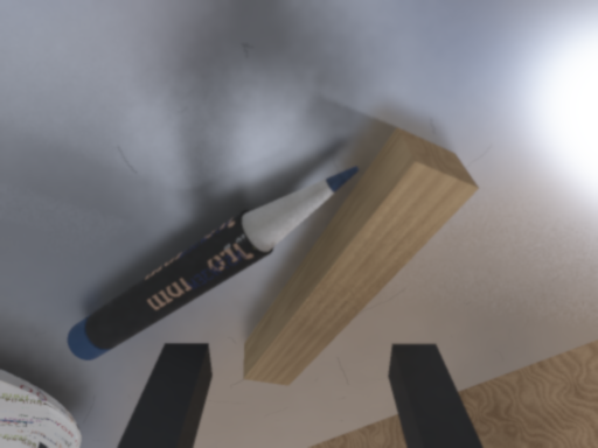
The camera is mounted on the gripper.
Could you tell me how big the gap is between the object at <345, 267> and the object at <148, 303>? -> Roughly 0.6 cm
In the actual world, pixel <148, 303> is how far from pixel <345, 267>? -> Roughly 6.6 cm
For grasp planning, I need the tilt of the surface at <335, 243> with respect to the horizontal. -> Roughly 90 degrees
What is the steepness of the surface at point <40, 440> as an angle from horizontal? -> Roughly 26 degrees
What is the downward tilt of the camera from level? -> Roughly 47 degrees
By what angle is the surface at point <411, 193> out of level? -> Roughly 0 degrees
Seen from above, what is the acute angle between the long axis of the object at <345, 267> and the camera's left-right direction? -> Roughly 64 degrees
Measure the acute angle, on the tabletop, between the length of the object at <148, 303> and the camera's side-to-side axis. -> Roughly 37 degrees
